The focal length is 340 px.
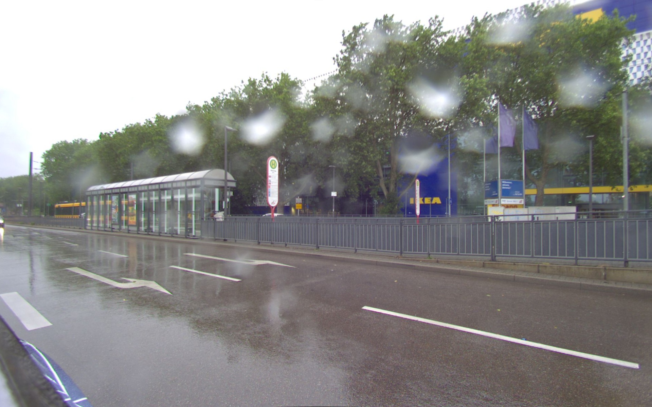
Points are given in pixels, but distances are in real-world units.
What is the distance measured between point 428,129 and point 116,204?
23.4m

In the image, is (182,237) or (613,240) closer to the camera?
(613,240)

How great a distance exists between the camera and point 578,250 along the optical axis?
629cm

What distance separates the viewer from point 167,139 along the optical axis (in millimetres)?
51914

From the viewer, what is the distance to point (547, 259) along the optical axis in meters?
6.75

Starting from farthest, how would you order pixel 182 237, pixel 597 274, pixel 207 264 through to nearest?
pixel 182 237 → pixel 207 264 → pixel 597 274

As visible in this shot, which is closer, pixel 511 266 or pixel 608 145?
pixel 511 266

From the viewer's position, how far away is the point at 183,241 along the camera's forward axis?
584 inches

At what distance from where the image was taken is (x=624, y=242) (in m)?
5.83

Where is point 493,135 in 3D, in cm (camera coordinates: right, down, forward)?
(1649, -624, 3237)

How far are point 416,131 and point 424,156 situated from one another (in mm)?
4478

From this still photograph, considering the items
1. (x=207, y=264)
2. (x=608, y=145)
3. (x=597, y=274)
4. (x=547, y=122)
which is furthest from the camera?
(x=547, y=122)

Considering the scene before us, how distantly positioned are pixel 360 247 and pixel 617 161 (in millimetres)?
31362

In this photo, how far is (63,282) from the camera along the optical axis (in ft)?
23.4

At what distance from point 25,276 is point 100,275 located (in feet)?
5.88

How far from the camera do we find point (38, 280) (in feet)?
24.1

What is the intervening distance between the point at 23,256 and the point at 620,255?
16642 millimetres

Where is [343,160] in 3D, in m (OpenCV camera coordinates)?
(2.09, -3.79, 31.82)

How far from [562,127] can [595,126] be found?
2.92 m

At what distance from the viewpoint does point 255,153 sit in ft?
138

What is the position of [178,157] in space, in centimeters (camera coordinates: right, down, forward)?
(-2659, -809, 6322)

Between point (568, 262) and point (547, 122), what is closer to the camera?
point (568, 262)

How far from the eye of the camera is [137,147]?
5869 cm
